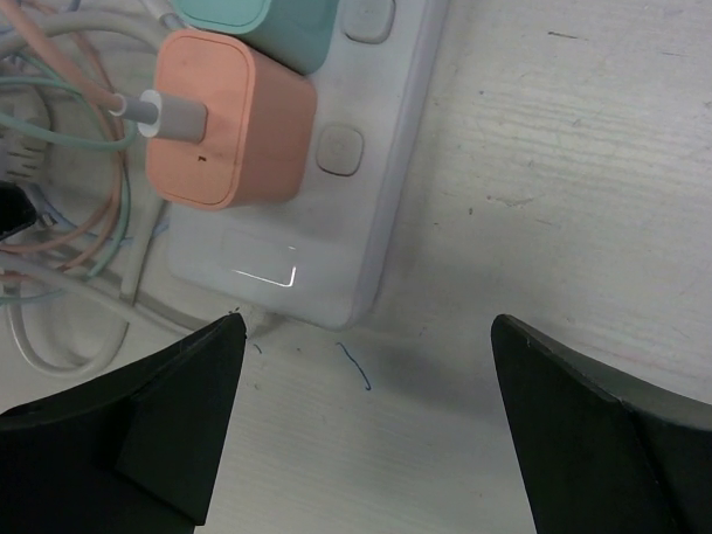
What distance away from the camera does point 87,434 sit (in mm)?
70

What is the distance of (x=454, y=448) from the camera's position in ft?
0.613

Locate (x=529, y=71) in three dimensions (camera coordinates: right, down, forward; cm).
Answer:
(6.0, -6.8, 15.8)

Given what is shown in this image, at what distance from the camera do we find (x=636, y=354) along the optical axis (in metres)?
0.162

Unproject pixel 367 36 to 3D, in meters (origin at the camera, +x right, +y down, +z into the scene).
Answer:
(0.004, -0.072, 0.144)

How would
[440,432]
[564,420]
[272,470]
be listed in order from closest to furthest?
[564,420] → [440,432] → [272,470]

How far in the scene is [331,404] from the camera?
0.199 meters

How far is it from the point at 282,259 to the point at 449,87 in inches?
3.42

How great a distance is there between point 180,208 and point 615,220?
157mm

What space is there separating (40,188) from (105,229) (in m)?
0.043

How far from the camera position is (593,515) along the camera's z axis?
8.1 cm

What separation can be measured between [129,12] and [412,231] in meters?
0.152

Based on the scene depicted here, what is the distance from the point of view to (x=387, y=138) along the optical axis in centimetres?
14.8

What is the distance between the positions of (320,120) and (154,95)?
5.9cm

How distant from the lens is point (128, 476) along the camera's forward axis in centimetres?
8.1

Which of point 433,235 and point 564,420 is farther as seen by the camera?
point 433,235

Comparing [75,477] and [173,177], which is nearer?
[75,477]

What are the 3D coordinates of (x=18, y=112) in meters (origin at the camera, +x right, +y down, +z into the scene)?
(-0.156, -0.071, 0.216)

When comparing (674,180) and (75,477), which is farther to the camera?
(674,180)

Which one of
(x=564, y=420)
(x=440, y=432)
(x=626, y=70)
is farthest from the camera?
(x=440, y=432)

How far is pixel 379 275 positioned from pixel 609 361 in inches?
3.58

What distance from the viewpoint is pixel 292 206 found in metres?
0.159

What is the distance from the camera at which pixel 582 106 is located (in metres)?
0.155
